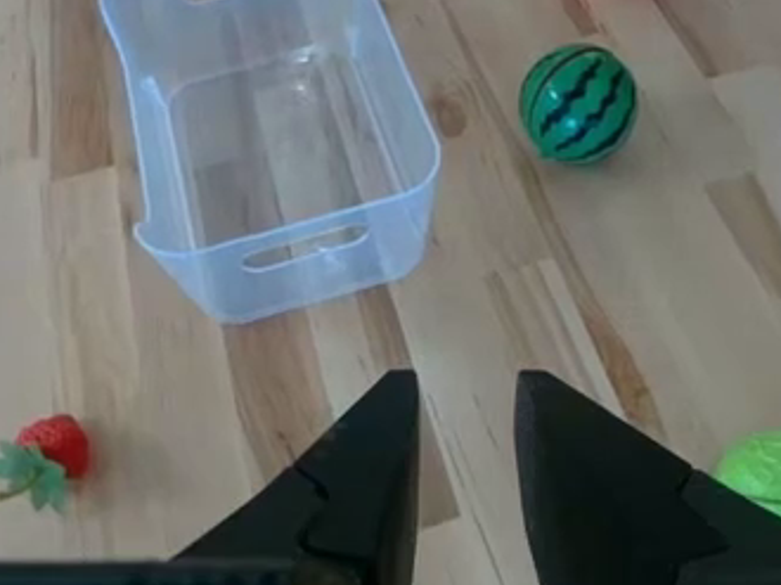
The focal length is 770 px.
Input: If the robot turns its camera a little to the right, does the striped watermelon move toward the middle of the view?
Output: yes
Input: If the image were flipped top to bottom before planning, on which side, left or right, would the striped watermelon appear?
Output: right
